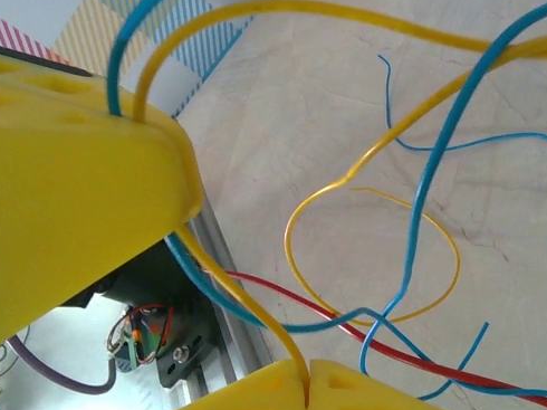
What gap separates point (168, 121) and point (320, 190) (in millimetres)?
269

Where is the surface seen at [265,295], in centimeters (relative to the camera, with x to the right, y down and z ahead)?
(-0.6, 6.9, 33.2)

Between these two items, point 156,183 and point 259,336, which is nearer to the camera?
point 156,183

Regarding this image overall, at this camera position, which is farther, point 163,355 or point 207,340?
point 163,355

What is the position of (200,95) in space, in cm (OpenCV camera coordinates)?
(-9.7, -14.6, 59.6)

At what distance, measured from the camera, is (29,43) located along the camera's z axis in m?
0.56

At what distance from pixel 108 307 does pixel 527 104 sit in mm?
463

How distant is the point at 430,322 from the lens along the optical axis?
229mm

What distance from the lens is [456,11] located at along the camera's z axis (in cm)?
31.8

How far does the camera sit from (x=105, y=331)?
1.616 feet

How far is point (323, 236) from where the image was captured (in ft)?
1.03

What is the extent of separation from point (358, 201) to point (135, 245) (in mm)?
250

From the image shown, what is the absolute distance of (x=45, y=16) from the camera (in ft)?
1.80

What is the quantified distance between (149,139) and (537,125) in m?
0.24

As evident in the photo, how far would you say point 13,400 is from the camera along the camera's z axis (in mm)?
587

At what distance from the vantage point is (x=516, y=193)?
8.88 inches

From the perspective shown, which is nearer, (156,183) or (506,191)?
(156,183)
